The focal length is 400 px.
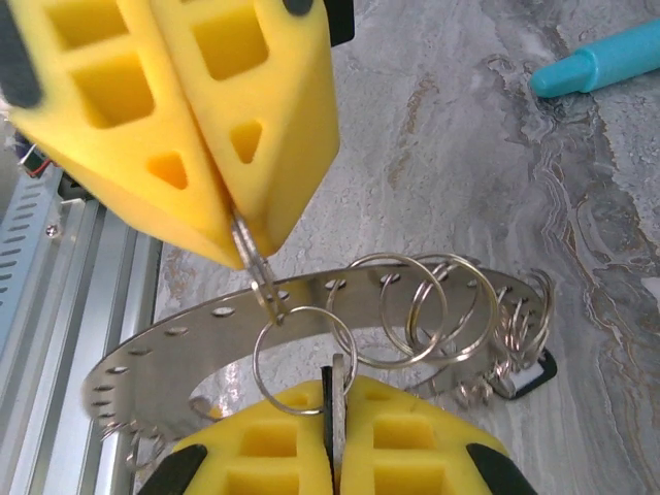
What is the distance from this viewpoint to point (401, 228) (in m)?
0.259

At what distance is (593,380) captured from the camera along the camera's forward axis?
0.647 feet

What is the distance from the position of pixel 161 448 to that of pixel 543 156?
29.2 centimetres

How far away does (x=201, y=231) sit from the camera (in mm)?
60

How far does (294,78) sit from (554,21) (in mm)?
387

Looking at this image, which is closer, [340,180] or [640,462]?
[640,462]

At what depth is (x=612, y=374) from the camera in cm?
19.7

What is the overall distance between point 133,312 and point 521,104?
0.311m

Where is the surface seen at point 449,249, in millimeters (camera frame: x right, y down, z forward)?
(72, 1, 247)

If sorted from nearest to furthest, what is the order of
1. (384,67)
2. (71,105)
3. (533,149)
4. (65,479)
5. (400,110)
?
1. (71,105)
2. (65,479)
3. (533,149)
4. (400,110)
5. (384,67)

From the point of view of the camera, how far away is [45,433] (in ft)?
0.738

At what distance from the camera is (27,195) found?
330mm

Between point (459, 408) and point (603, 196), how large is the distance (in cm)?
16.2

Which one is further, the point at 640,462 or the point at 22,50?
the point at 640,462

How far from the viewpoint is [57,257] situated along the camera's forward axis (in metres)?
0.291

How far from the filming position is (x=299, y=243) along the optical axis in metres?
0.265

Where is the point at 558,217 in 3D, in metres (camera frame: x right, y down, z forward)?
(0.140, -0.019, 0.247)

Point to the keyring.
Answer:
(256, 364)
